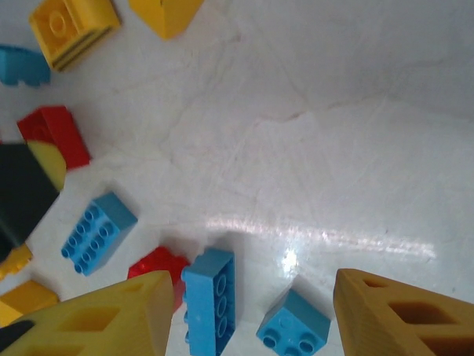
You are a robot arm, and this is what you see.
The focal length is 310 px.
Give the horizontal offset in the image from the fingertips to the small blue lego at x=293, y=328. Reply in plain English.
Roughly 26 mm to the right for the small blue lego at x=293, y=328.
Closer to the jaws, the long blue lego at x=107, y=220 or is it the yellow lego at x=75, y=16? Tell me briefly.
The nearer one: the long blue lego.
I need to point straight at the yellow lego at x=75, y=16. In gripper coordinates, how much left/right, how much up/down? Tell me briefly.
Go 105 mm to the left and 74 mm up.
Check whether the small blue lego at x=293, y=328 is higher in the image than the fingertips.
No.
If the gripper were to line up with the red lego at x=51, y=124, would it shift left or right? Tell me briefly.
Easy: left.
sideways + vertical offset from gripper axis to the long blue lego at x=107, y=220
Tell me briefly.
It's 103 mm to the left and 56 mm down.
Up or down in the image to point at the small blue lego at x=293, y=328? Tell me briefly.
Needs to go down.
